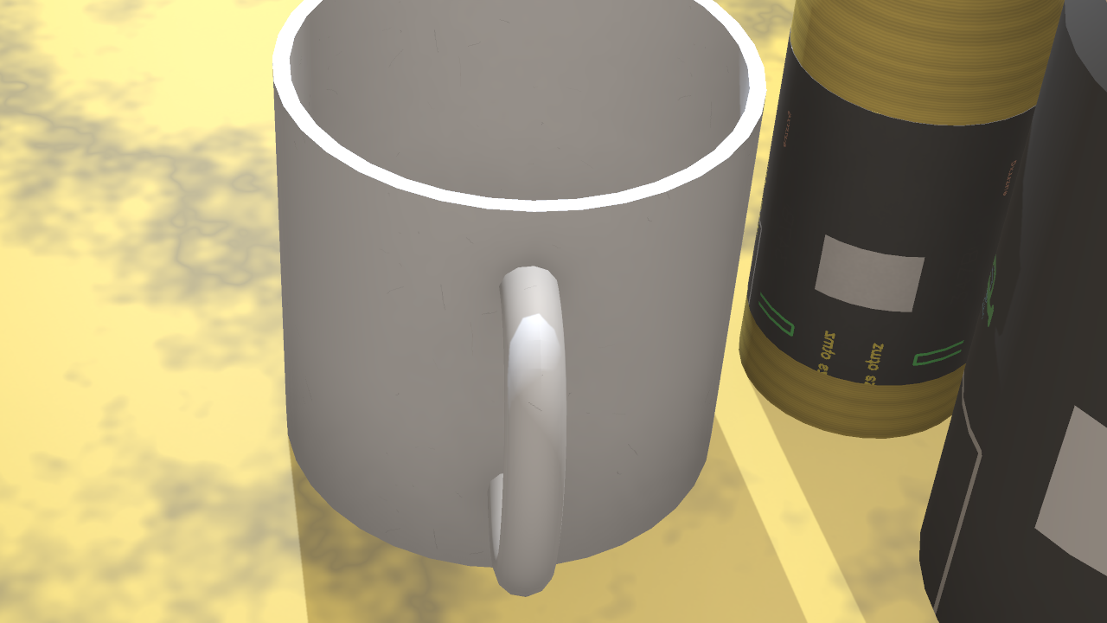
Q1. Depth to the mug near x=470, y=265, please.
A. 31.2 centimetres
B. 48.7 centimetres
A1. A

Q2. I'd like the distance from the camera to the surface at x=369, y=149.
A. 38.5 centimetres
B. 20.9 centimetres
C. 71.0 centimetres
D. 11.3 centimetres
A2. A

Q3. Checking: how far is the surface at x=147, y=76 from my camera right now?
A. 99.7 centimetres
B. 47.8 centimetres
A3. B

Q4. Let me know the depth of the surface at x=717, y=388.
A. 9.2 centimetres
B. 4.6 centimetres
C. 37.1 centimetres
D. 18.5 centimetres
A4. C

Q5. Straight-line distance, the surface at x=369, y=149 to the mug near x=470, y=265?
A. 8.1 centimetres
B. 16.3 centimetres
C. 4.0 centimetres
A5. A

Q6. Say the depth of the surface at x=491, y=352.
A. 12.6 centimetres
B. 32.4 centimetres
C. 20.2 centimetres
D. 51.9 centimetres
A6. B

